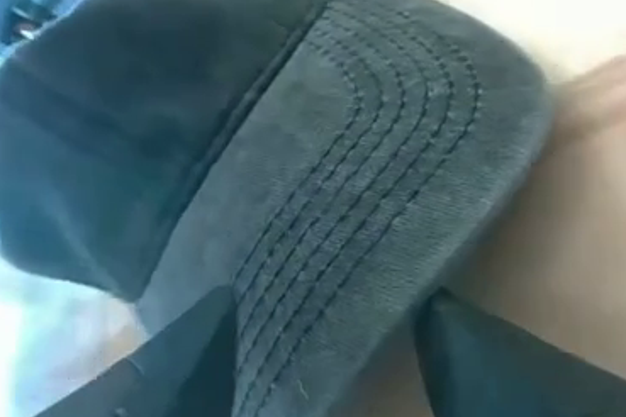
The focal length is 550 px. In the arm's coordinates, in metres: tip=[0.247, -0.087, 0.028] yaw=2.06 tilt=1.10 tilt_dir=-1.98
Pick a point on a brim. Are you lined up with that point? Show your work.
Brim: at (336, 341)
Where the gripper would land, going straight down: (371, 327)
Offset right in the picture: about -0.008 m
Offset up in the picture: about -0.002 m
Picture right, in the arm's axes = (cos(yaw), sin(yaw)) = (cos(2.06), sin(2.06)) = (-0.470, 0.883)
Picture up, in the arm's axes = (-sin(yaw), cos(yaw)) = (-0.883, -0.470)
Move = offset right * picture right + offset up * picture up = -0.008 * (-0.470, 0.883) + (-0.002) * (-0.883, -0.470) = (0.006, -0.006) m
Goal = tip + move = (0.247, -0.087) + (0.006, -0.006) = (0.253, -0.093) m
Distance to move = sqrt(0.006^2 + (-0.006)^2) = 0.008 m
Lined up (within 0.02 m)? 0.008 < 0.02, so yes
